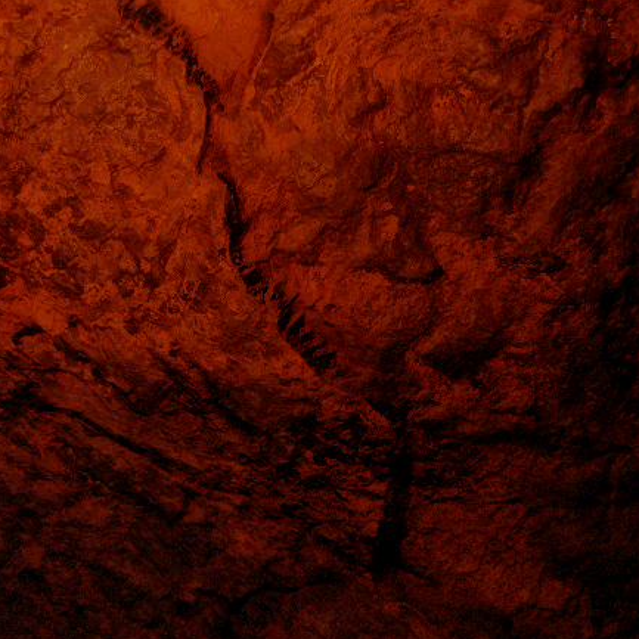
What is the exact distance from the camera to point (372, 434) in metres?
1.34

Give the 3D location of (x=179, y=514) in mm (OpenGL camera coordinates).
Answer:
(-516, -722, -1699)

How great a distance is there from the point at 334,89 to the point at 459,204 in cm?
45

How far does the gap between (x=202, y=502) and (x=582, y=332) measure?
1.34 m

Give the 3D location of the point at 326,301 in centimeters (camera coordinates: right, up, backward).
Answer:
(2, 4, -129)

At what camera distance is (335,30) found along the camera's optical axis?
130cm

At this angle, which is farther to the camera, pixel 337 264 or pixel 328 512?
pixel 328 512

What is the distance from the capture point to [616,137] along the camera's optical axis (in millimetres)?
1199

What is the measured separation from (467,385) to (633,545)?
0.67m

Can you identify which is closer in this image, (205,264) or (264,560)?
(205,264)

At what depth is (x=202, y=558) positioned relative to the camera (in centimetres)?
172

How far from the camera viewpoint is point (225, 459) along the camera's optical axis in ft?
5.07

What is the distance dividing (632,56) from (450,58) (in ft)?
1.41

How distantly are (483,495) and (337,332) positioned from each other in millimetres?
639

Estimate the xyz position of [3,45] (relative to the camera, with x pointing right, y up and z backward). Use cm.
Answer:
(-100, 86, -158)

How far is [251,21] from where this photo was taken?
1409mm

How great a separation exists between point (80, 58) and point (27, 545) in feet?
5.84

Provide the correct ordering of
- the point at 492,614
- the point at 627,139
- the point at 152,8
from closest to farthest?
the point at 627,139 → the point at 492,614 → the point at 152,8

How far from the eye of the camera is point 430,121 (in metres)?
1.26

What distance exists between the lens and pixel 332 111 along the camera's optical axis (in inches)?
50.6

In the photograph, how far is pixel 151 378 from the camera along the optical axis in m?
1.54

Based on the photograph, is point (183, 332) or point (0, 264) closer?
point (183, 332)

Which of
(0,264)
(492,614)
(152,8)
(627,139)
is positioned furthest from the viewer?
(0,264)
